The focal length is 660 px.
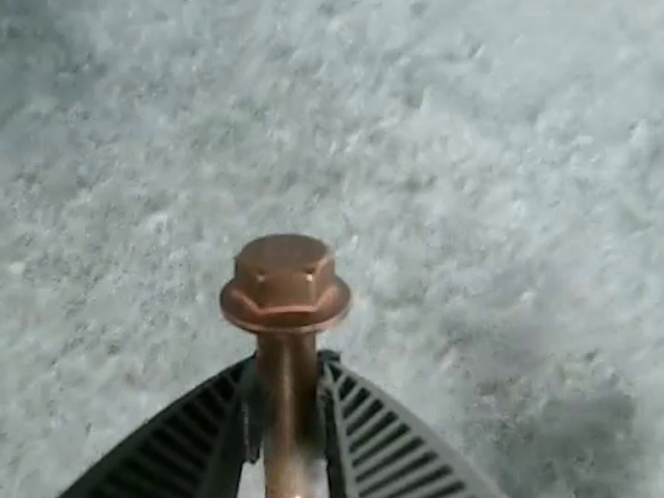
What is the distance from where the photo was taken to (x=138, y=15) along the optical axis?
0.242 meters

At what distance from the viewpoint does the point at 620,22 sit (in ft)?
1.021

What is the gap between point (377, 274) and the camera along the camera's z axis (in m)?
0.263

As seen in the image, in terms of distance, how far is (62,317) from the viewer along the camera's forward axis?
0.734ft

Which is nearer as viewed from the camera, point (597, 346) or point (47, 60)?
point (47, 60)

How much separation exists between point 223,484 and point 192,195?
153 millimetres

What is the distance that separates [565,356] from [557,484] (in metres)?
0.053

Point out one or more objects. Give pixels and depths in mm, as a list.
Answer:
- copper bolt [286,290]: 121 mm

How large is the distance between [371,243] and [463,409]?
0.077 metres

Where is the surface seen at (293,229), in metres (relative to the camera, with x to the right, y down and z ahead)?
(-0.015, -0.008, 0.254)

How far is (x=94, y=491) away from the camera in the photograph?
0.091 m

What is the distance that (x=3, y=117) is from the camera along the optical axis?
22.4 cm

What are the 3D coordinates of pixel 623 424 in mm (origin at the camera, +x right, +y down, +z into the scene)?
(126, 76, 293)

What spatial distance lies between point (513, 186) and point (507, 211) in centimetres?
1.1

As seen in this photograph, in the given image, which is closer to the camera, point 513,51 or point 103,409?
point 103,409

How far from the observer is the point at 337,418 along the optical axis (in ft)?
0.365

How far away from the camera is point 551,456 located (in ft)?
0.920

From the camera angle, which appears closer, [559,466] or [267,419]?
[267,419]
